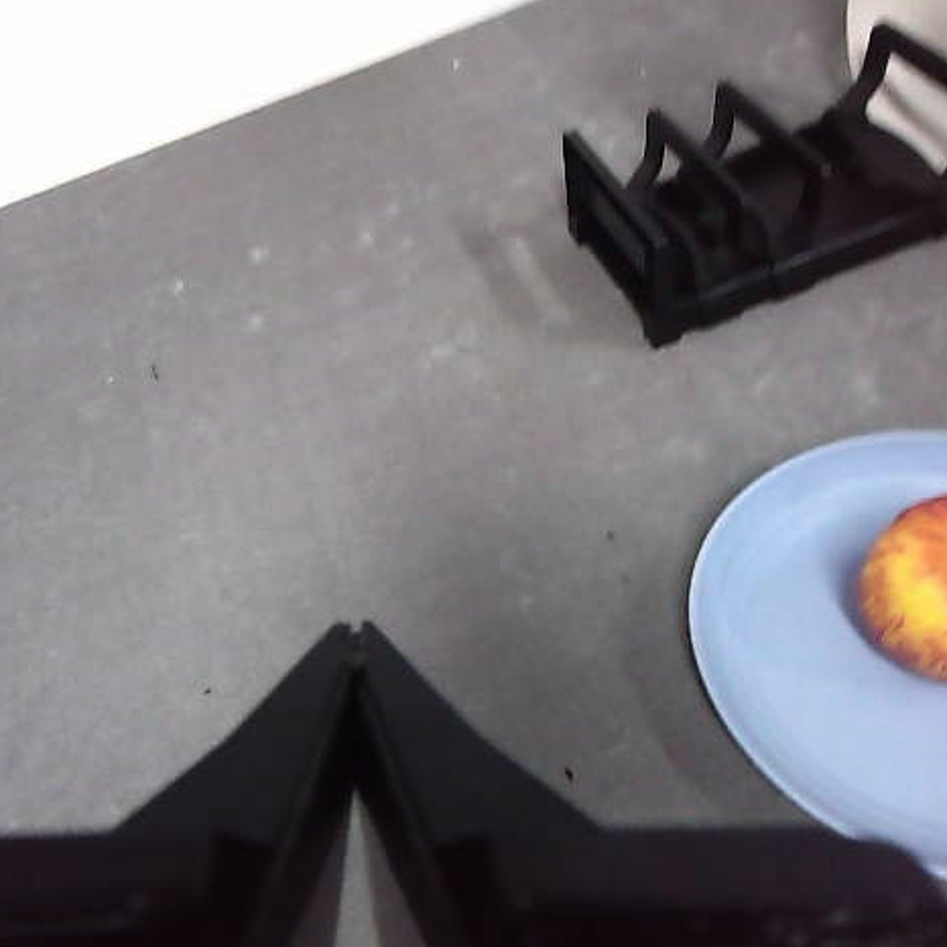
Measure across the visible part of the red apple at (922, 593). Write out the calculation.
Physical size ≈ 6.7 cm
Opposite edges: (922, 502), (922, 673)
Size in the image = 673 - 502 = 171 px
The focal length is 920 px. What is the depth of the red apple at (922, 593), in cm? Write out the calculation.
Distance from the camera = focal length * physical size / size in the image = 920 * 6.7 / 171 = 36.0 cm
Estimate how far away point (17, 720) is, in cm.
49.1
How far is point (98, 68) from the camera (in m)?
0.748
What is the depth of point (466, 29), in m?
0.787
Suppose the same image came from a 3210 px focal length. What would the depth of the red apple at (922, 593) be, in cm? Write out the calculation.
Distance from the camera = focal length * physical size / size in the image = 3210 * 6.7 / 171 = 125.8 cm
